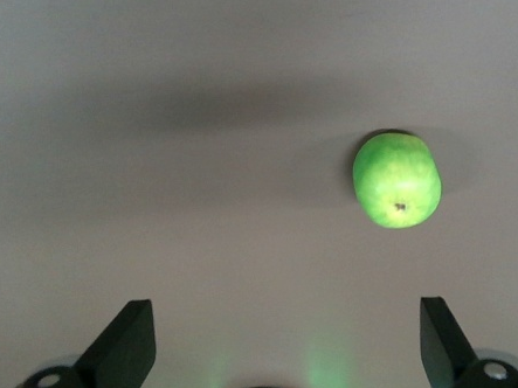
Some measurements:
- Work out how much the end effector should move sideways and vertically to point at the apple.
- 3.1 in to the right and 0.2 in up
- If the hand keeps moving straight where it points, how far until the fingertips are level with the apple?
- 8.4 in
